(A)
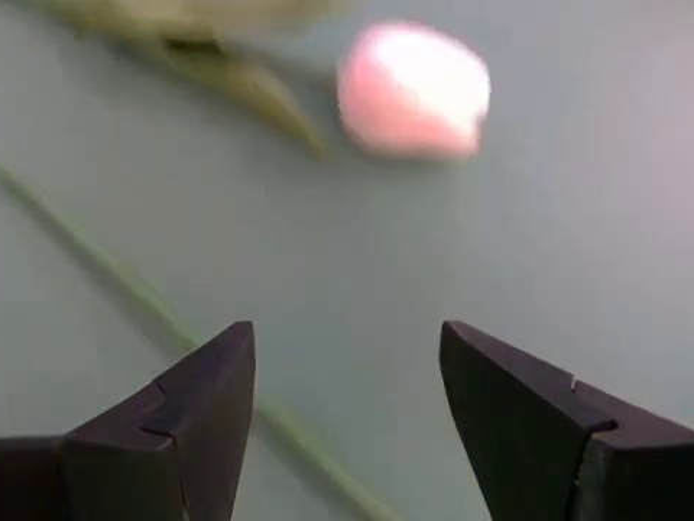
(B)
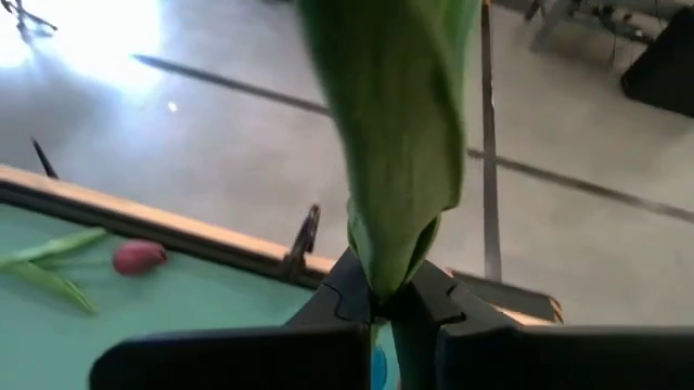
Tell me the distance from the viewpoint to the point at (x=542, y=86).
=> 99.0 inches.
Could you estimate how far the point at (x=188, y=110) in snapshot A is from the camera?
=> 5.8 inches.
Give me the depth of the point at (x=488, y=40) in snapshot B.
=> 109.6 inches.
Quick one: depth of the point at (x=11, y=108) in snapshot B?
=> 60.1 inches.
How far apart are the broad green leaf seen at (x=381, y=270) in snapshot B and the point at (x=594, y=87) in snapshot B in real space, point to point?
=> 128.3 inches.
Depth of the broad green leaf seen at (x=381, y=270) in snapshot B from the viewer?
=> 3.2 inches.
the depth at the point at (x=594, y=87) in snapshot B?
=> 104.3 inches.
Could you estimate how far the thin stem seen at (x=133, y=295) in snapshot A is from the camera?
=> 5.4 inches.
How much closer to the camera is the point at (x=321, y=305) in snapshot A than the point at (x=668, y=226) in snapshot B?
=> 67.6 inches.
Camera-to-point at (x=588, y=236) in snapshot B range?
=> 67.2 inches.
